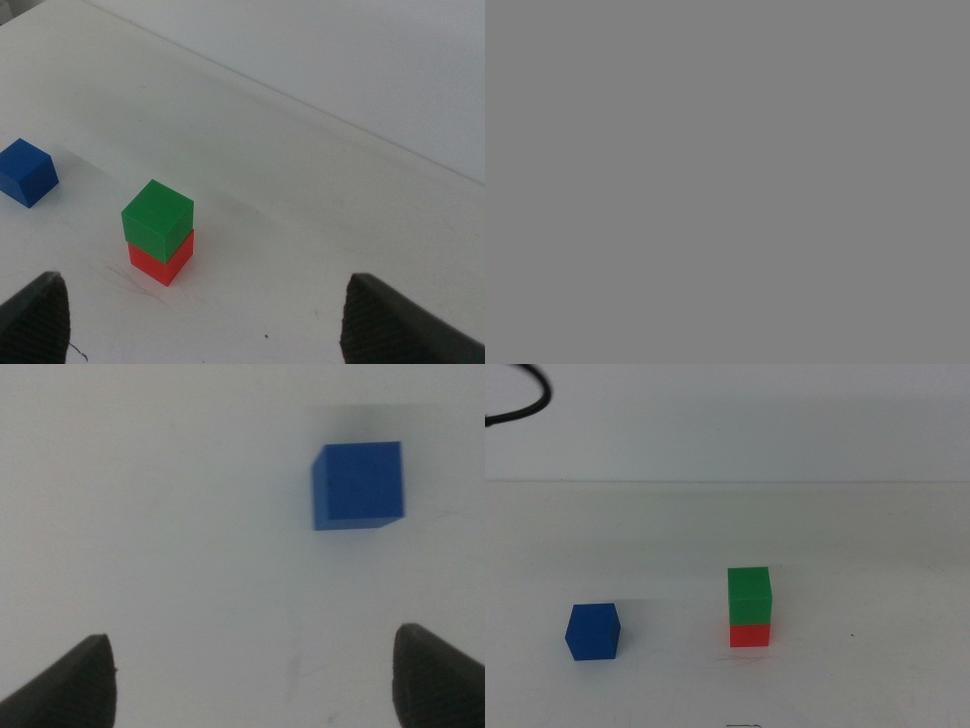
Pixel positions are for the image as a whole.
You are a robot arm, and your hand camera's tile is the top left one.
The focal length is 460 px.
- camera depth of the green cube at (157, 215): 42.4 centimeters
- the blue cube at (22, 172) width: 7.3 centimeters
